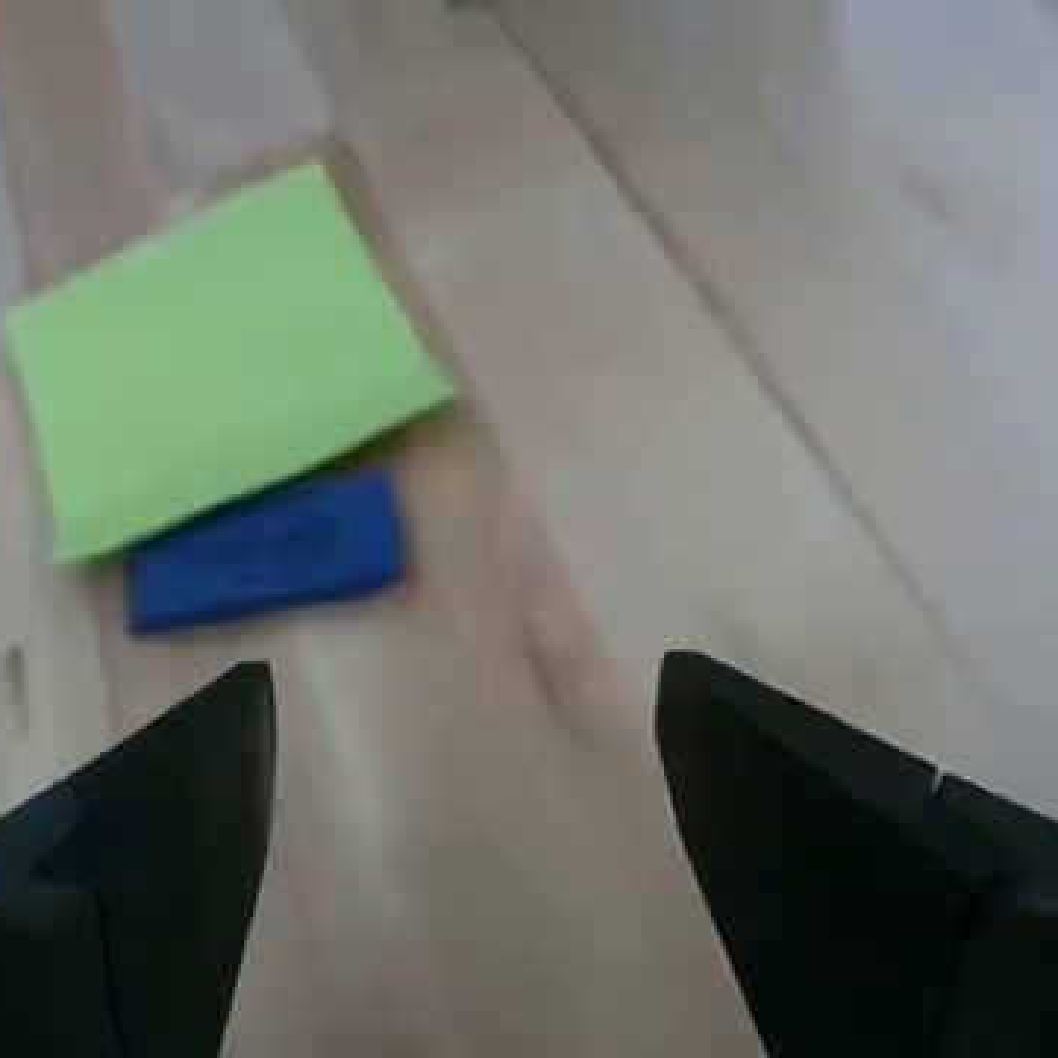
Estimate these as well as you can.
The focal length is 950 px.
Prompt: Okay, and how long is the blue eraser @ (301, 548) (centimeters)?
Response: ~4.8 centimeters

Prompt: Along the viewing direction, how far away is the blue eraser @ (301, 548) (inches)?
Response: ~6.2 inches

